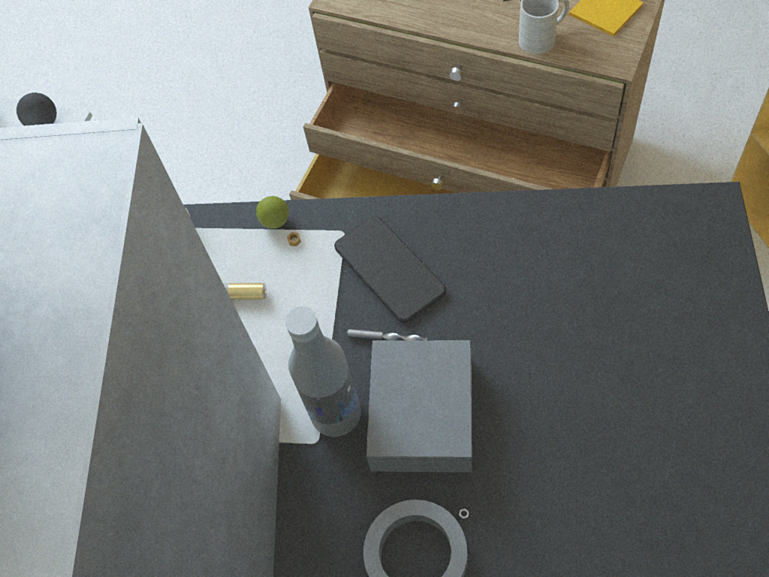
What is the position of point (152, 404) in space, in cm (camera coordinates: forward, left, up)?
(60.5, 15.9, -7.9)

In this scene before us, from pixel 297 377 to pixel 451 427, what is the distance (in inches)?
7.21

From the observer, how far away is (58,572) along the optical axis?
466mm

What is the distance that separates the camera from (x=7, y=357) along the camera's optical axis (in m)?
0.535

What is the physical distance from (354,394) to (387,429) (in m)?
0.054

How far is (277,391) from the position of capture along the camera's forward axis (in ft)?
3.457

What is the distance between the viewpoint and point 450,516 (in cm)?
93.7

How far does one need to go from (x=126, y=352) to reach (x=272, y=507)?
452 millimetres

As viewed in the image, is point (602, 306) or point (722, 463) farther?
point (602, 306)

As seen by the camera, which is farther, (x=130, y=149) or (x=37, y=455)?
(x=130, y=149)

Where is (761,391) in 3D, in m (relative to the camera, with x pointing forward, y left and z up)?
(0.998, -0.427, -0.117)

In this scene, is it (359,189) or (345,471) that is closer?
(345,471)

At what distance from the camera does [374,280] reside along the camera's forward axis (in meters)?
1.108

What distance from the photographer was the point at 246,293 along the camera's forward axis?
1.105 metres

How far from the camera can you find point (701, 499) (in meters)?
0.945

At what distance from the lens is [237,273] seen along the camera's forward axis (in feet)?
3.749

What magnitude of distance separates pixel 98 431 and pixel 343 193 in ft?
5.238

